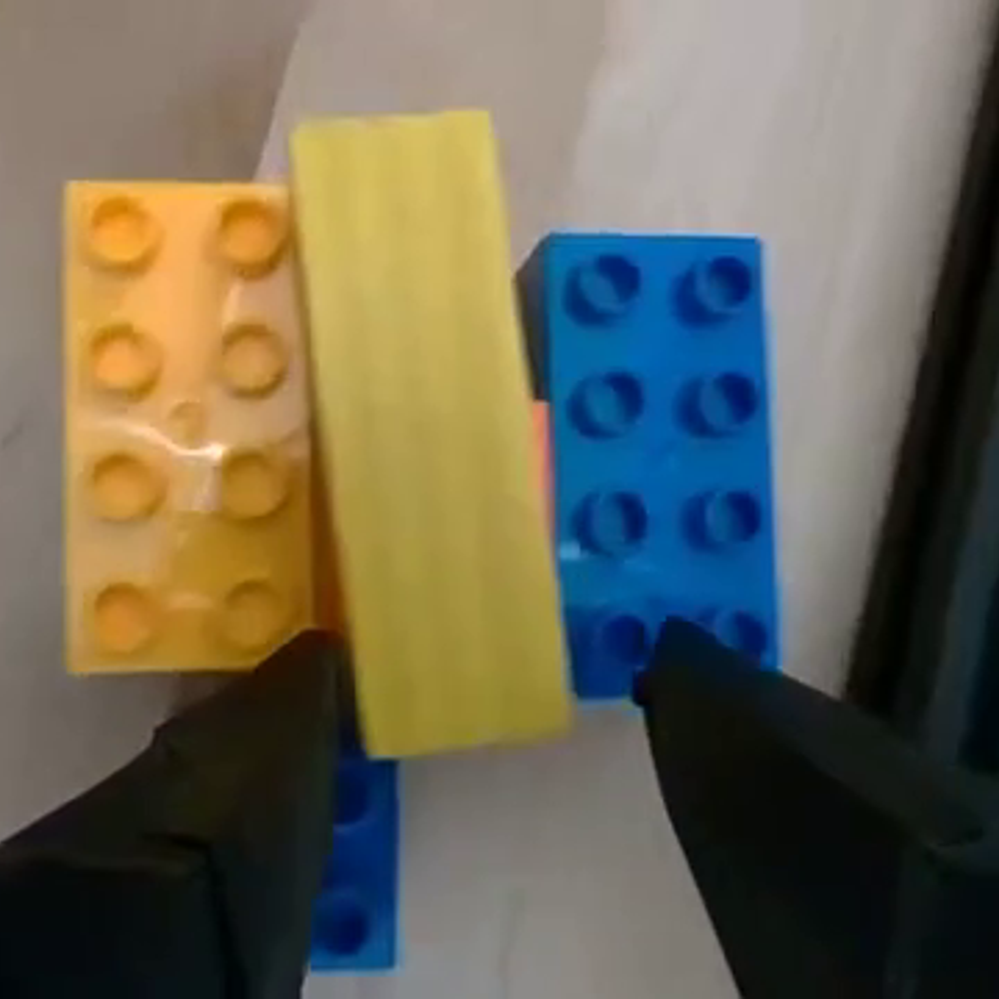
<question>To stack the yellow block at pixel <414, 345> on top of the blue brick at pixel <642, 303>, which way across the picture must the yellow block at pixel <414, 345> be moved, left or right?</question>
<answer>right</answer>
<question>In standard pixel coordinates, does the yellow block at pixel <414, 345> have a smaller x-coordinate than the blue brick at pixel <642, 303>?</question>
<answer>yes</answer>
